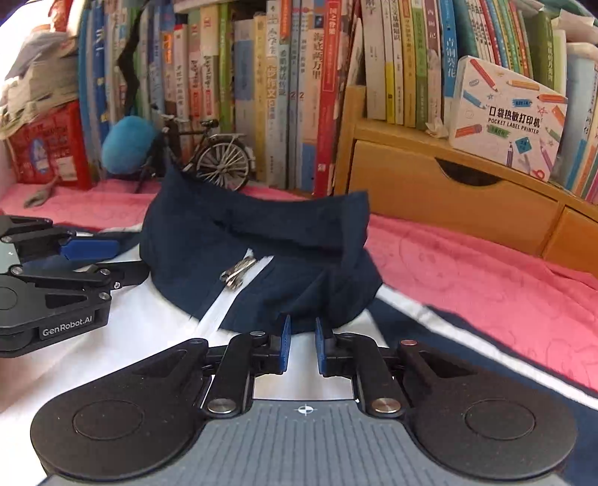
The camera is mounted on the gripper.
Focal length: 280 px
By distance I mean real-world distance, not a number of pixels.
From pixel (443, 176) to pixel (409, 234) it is 6.5 cm.
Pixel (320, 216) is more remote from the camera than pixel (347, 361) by 12.9 cm.
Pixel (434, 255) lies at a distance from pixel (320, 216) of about 11.3 cm.
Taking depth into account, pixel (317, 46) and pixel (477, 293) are 27.7 cm apart.
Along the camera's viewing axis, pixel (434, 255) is 23.9 cm out.
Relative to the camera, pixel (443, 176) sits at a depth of 23.3 cm.
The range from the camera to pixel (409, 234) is 25.6 cm.
